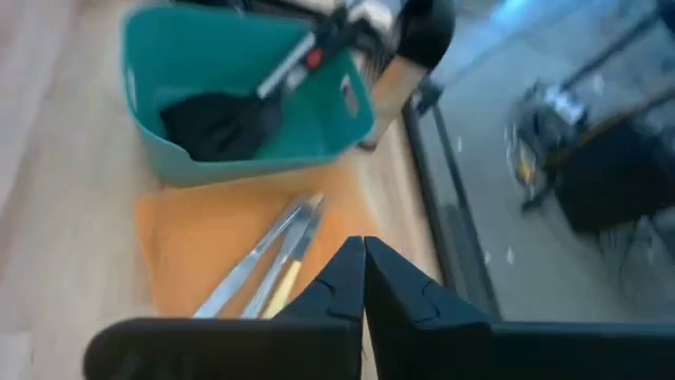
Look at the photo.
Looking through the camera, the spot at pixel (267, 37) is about 45.8 centimeters away.
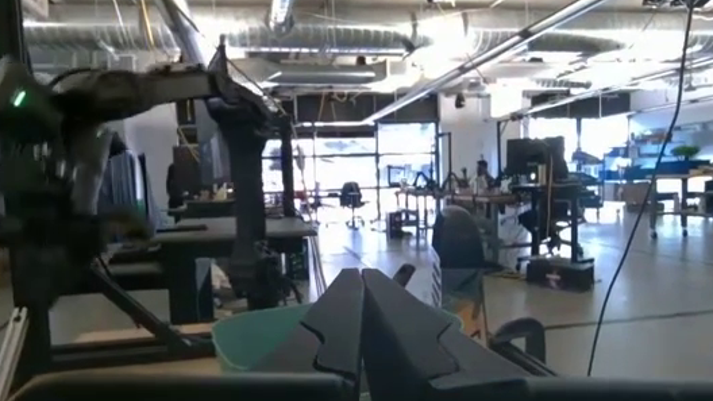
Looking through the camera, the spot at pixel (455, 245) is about 57.3 centimeters away.
